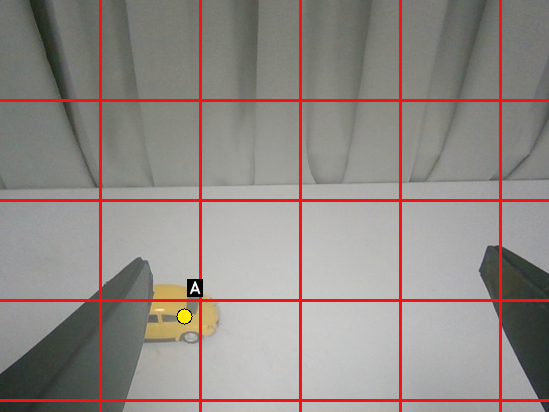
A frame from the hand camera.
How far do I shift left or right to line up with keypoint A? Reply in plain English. 80 millimetres left, roughly.
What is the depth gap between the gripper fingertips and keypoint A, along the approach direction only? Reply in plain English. Looks like 170 millimetres.
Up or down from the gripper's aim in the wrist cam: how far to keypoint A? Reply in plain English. I'd say 221 millimetres down.
